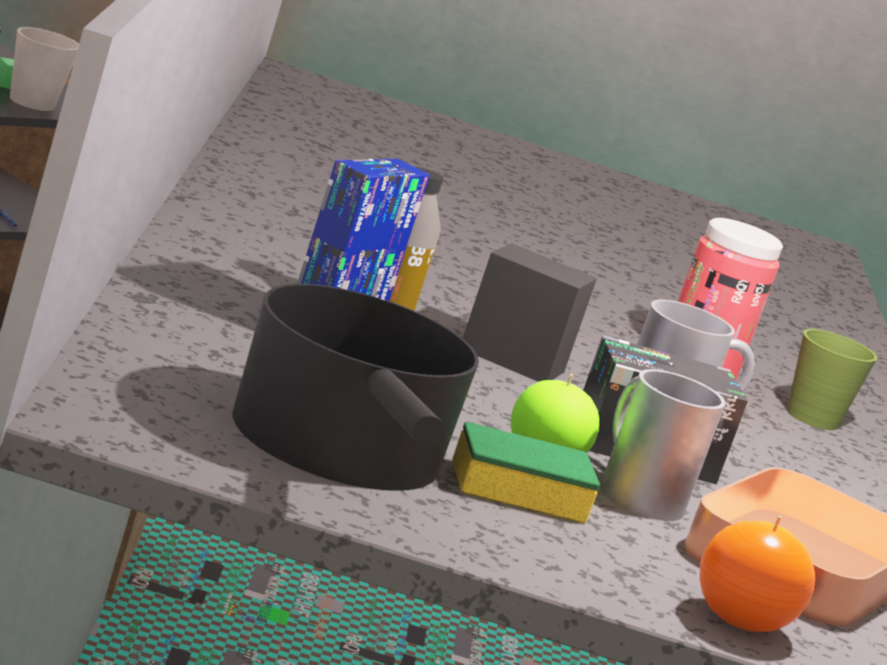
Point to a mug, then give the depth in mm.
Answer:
(660, 443), 1935 mm

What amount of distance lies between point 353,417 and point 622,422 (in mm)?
268

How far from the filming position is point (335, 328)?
195.0 centimetres

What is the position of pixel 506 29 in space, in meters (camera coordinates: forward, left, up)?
(4.337, -0.111, 0.533)

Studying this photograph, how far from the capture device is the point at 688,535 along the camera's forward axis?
1.914 meters

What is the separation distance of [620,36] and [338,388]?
103.87 inches

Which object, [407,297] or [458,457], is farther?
[407,297]

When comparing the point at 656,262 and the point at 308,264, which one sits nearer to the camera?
the point at 308,264

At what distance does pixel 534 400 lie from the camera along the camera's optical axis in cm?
197.1

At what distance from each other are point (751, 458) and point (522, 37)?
2258 millimetres

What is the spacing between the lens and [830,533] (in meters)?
2.039

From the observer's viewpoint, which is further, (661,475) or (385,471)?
(661,475)

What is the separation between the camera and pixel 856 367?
2.301 meters

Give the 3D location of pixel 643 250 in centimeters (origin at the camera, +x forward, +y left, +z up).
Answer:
(276.2, -22.4, 9.1)

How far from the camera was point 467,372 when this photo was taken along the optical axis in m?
1.842

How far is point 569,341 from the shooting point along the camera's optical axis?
7.257 feet

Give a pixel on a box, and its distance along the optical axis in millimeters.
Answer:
[364, 225], 2055 millimeters

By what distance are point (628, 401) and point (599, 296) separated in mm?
514

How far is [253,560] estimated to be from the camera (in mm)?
3648
